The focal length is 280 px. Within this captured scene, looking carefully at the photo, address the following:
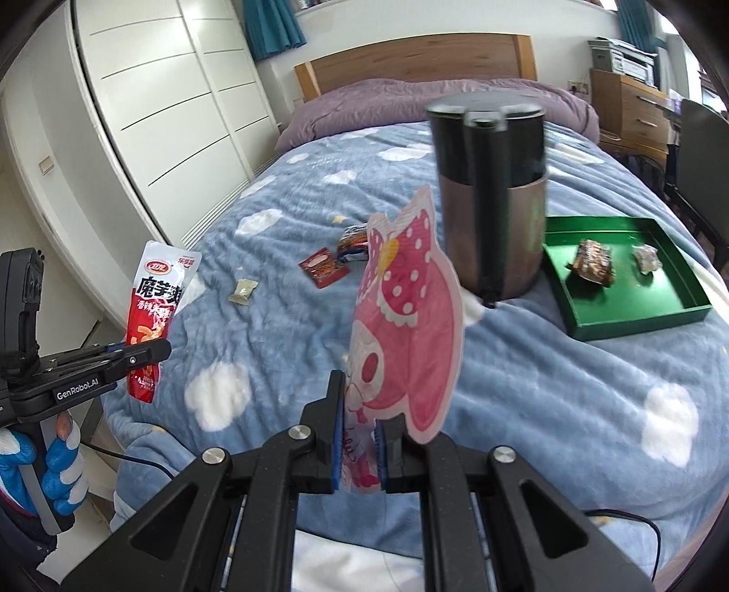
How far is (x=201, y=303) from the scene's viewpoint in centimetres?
49.9

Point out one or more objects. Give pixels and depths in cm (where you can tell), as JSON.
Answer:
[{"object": "pink cartoon-shaped snack bag", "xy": [405, 332], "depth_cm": 7.7}, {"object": "red packet", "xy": [325, 267], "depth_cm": 44.3}, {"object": "green tray", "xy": [638, 313]}, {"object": "black cable", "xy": [638, 519]}]

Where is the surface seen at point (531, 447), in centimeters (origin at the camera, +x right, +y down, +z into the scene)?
(15.6, 12.7, 18.9)

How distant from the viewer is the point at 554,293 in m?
0.298

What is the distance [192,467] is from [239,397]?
0.310 metres

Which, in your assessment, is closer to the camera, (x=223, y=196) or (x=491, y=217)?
(x=491, y=217)

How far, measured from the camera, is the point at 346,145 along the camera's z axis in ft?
3.158

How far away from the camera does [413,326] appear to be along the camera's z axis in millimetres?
75

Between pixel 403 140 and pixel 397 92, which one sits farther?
pixel 397 92

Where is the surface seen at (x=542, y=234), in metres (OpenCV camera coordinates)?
(0.226, -0.085, 0.279)

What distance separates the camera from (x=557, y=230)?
36.4cm

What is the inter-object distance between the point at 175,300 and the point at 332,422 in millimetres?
193

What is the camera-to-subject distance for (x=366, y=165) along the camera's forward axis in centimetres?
73.2

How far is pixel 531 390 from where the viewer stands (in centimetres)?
22.8

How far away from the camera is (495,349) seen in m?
0.277

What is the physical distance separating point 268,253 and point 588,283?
550 millimetres

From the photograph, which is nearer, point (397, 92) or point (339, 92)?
point (397, 92)

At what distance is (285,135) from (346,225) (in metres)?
1.086
